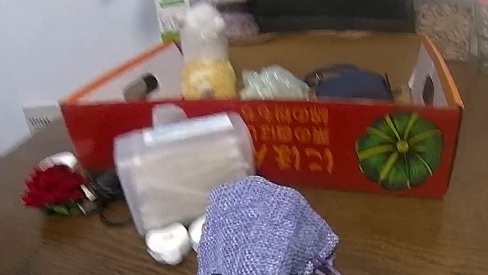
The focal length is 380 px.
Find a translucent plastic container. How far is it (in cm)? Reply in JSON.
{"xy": [168, 167], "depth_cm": 22.5}
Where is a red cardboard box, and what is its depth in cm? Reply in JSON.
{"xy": [399, 146], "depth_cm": 23.6}
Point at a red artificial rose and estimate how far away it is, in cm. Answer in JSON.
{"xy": [52, 185], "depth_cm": 27.6}
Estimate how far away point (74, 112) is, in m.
0.304
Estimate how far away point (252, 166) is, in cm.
24.0
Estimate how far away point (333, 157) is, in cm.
25.6
